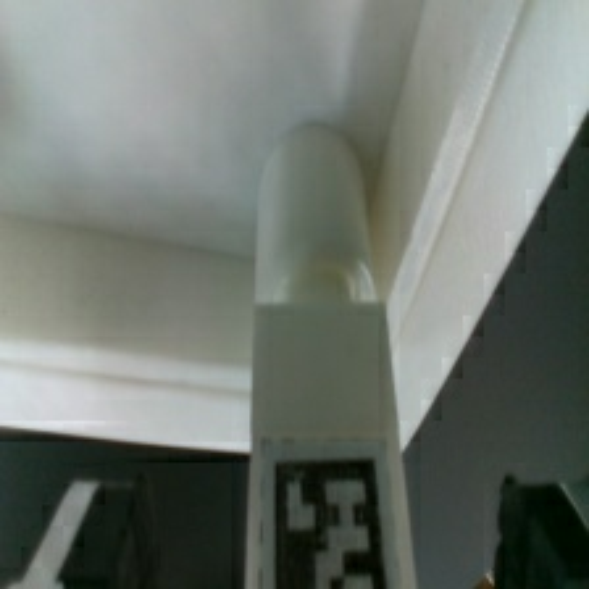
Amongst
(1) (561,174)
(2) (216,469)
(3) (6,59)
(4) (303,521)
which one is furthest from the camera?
(2) (216,469)

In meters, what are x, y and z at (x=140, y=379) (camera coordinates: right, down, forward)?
(-0.048, 0.015, 0.126)

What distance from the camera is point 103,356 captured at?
12.1 cm

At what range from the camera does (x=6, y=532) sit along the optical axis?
241mm

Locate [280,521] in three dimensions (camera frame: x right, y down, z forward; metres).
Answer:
(-0.003, 0.022, 0.069)

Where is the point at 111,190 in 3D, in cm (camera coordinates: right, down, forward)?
(-5.7, -1.7, 12.7)

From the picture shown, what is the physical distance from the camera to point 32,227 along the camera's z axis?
12.9cm

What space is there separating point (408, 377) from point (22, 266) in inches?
4.67

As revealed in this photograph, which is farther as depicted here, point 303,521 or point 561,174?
point 561,174

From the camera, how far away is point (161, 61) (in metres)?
0.109

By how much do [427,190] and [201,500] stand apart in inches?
7.09

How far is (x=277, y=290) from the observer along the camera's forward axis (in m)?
0.107

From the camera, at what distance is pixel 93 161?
0.122 m

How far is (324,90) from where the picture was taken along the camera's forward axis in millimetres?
115

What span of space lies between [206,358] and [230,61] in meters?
0.050

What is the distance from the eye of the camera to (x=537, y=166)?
93mm

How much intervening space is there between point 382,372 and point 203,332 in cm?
6.0

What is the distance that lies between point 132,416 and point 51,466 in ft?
0.347

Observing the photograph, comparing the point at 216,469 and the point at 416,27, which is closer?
the point at 416,27

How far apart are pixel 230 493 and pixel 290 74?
15.7 cm

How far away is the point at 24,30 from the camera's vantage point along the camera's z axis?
0.103 metres

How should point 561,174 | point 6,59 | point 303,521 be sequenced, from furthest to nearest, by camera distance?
point 561,174
point 6,59
point 303,521

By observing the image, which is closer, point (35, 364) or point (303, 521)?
point (303, 521)
